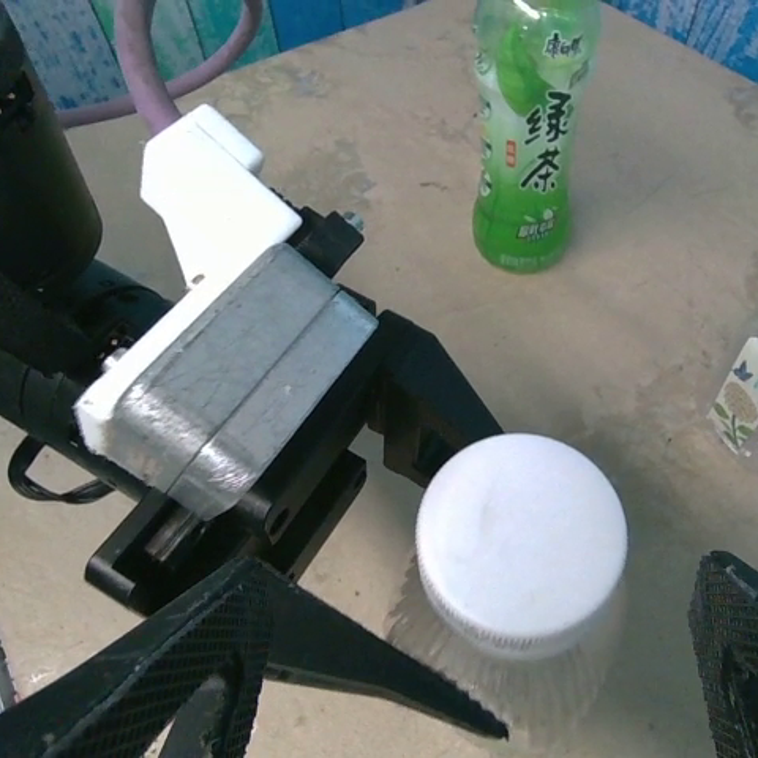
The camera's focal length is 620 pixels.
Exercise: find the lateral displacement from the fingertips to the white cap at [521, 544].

Right by 7 millimeters

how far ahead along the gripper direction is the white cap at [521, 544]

Roughly 13 millimeters

